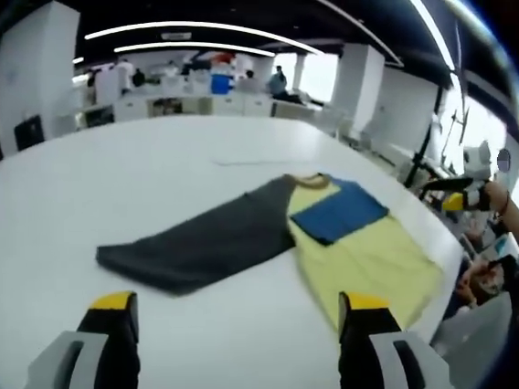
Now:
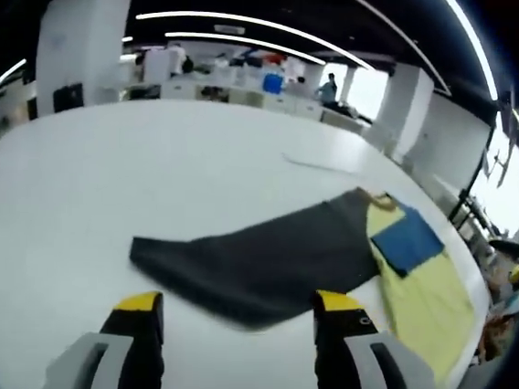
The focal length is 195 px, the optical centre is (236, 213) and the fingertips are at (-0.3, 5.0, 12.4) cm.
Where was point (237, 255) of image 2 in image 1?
[169, 246]
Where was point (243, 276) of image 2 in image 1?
[175, 261]
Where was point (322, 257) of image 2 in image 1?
[237, 239]
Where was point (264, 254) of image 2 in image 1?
[190, 242]
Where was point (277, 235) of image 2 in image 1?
[202, 226]
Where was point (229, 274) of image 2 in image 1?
[164, 260]
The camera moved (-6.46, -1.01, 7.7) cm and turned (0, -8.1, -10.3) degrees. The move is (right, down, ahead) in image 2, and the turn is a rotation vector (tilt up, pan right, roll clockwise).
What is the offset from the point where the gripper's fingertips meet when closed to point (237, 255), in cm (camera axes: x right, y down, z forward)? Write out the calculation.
In image 1: (169, 246)
Lens distortion: too large to triangulate
Estimated depth ≈ 19.2 cm
Right of the camera = (x − centre x) × depth ÷ focal length = (237 − 236) × 19.2 ÷ 195 = 0.1 cm
Down from the camera = (y − centre y) × depth ÷ focal length = (255 − 213) × 19.2 ÷ 195 = 4.1 cm
Offset = (right, down, depth) − fingertips = (0.1, 4.1, 19.2) − (-0.3, 5.0, 12.4) = (0.4, -0.9, 6.8) cm
Is that point where the fingertips would close? no
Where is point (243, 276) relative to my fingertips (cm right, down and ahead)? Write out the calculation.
In image 1: (175, 261)
Lens distortion: too large to triangulate
Estimated depth ≈ 17.4 cm
Right of the camera ≈ 0.6 cm
Down from the camera ≈ 5.8 cm
Offset = (right, down, depth) − fingertips = (0.6, 5.8, 17.4) − (-0.3, 5.0, 12.4) = (0.9, 0.8, 5.0) cm
Is that point where the fingertips would close? no
